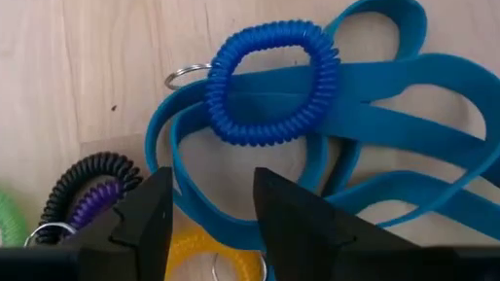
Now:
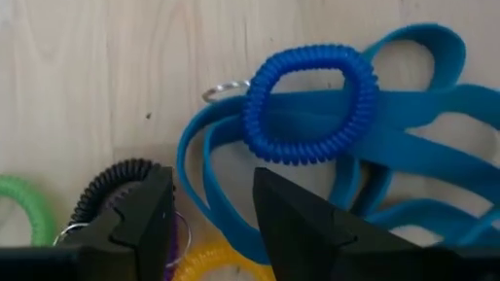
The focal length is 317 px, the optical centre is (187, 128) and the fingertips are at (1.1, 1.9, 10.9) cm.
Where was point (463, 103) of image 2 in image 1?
[427, 72]
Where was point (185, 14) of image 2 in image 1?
out of view
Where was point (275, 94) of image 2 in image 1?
[237, 75]
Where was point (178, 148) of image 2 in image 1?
[146, 138]
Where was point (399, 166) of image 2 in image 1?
[369, 140]
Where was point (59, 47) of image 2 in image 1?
[17, 43]
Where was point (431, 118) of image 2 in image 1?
[398, 89]
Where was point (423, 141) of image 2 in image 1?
[392, 113]
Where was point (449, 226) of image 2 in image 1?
[423, 194]
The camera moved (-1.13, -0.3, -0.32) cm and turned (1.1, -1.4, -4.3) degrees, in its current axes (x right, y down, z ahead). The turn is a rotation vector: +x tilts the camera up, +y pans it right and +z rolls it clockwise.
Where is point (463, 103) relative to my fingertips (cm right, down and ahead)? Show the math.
Match in image 1: (427, 72)
Lens distortion: small
Without the rotation = (427, 72) rotated by (-1.1, 1.4, 4.3) degrees = (442, 96)
Parallax in x = 442 - 463 = -21 px
Pixels from centre = 442 - 187 = 255 px
Depth = (focal length * move right - pixels from centre * move ahead) / parallax = (317 * (-1.13) - 255 * (-0.32)) / (-21) = (-358.21 - (-81.6)) / (-21) = -276.61 / (-21) = 13.2 cm
Right of the camera ~ 11.7 cm
Down from the camera ~ -1.0 cm
From the fingertips = (right, down, depth) - fingertips = (11.7, -1.0, 13.2) - (1.1, 1.9, 10.9) = (10.6, -2.9, 2.3) cm
Between the fingers? no
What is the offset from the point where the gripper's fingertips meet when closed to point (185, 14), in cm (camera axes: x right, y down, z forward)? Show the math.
Match in image 1: out of view, so can't triangulate
Estimated depth ~ 15.2 cm
Right of the camera = (x - centre x) * depth / focal length = (185 - 187) * 15.2 / 317 = -0.1 cm
Down from the camera = (y - centre y) * depth / focal length = (14 - 128) * 15.2 / 317 = -5.5 cm
From the fingertips = (right, down, depth) - fingertips = (-0.1, -5.5, 15.2) - (1.1, 1.9, 10.9) = (-1.2, -7.4, 4.3) cm
Between the fingers? no
